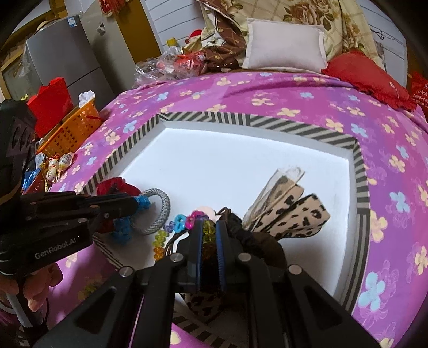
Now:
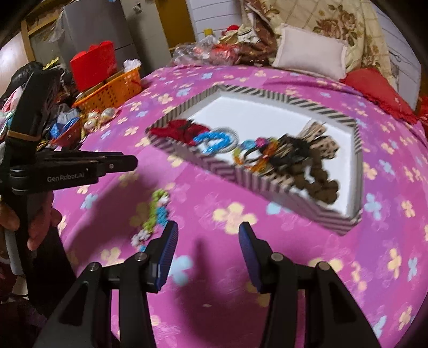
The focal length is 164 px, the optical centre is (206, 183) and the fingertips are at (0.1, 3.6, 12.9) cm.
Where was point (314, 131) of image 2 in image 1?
[281, 198]
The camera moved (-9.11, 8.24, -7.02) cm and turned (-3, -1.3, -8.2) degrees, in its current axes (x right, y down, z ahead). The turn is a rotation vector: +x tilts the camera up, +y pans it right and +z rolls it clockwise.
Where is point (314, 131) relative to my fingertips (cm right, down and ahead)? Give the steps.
Same point in image 1: (281, 198)
Lens distortion: too large to triangulate
Estimated depth ≈ 18.0 cm
Right of the camera ≈ 14.8 cm
Down from the camera ≈ -7.1 cm
From the fingertips = (right, down, depth) − fingertips = (14.8, -7.1, 18.0) − (0.1, 3.6, 12.9) = (14.7, -10.7, 5.1) cm
Would closing now pinch that exact spot? no
